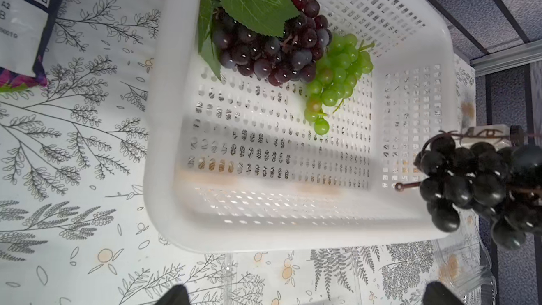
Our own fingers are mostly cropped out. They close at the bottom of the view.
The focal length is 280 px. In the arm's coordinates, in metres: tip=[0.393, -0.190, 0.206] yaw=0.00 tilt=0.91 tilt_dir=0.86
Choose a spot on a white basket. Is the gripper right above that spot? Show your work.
White basket: at (297, 191)
Where the gripper would land: (210, 254)
Offset right in the image ≈ 0.139 m
Offset up in the image ≈ 0.031 m
Image right, in the arm's axes = (cos(yaw), sin(yaw)) = (cos(0.00), sin(0.00)) = (1.000, 0.000)
Image up, in the arm's axes = (-sin(yaw), cos(yaw)) = (0.000, 1.000)
Move = offset right · image right + offset up · image up = 0.139 · (1.000, 0.000) + 0.031 · (0.000, 1.000) = (0.139, 0.031) m
Target = tip + move = (0.393, -0.190) + (0.139, 0.031) = (0.532, -0.159) m
Distance to move = √(0.139² + 0.031²) = 0.142 m
Lined up (within 0.02 m)? 0.142 ≥ 0.02, so no
